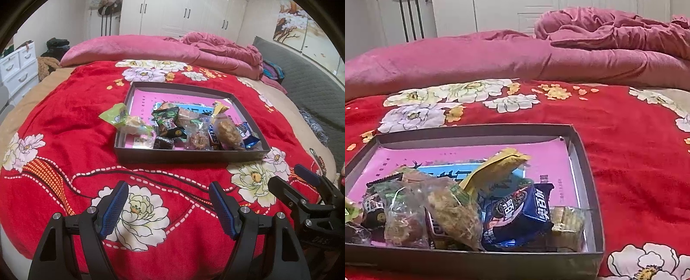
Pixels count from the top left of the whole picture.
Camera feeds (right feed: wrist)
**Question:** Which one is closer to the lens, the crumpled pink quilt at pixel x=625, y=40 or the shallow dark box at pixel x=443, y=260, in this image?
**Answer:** It's the shallow dark box.

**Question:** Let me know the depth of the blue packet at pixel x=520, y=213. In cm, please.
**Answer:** Approximately 20.0 centimeters.

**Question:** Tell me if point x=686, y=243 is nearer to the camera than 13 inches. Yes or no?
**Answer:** Yes.

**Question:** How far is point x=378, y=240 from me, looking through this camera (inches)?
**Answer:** The camera is 8.9 inches from point x=378, y=240.

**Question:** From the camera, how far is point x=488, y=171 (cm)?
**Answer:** Roughly 27.7 centimeters from the viewpoint.

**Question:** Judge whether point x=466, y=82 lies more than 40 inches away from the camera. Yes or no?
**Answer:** No.

